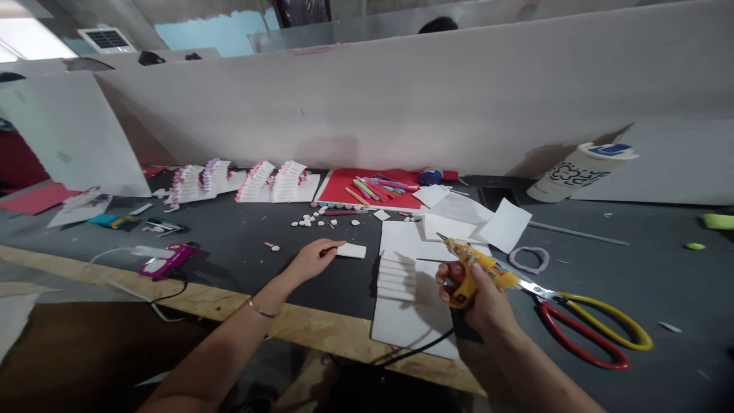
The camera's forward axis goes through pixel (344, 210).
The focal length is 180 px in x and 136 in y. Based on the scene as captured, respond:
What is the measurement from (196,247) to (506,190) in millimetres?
886

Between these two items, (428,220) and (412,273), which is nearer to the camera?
(412,273)

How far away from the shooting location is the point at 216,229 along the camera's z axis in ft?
1.695

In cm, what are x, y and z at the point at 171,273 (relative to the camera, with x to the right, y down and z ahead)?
(-38.6, 18.8, 40.2)

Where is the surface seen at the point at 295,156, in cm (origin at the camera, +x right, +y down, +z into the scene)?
(-17.9, -26.1, 66.3)

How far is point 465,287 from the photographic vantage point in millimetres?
264

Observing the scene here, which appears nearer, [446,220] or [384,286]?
[384,286]

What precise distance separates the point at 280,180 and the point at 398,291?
0.516 m

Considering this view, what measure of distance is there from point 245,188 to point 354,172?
38.6cm

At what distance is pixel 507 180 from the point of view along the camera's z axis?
56.7cm

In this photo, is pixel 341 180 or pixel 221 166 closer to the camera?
pixel 341 180

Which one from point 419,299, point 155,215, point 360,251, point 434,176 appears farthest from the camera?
point 155,215

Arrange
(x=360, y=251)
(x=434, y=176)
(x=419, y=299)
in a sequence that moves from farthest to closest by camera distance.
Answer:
(x=434, y=176), (x=360, y=251), (x=419, y=299)

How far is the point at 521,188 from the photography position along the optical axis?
0.532 meters

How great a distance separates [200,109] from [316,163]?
42.9 cm

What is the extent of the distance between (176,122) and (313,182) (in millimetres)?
574

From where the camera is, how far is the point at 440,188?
0.538 meters

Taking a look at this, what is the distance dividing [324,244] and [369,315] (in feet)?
0.606

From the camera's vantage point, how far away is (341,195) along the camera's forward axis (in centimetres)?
55.8

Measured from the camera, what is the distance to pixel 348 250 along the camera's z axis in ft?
1.305

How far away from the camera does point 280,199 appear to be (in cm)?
57.1

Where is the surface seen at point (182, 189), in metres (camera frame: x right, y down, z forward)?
(-0.564, -0.091, 0.626)

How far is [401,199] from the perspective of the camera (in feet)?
1.727
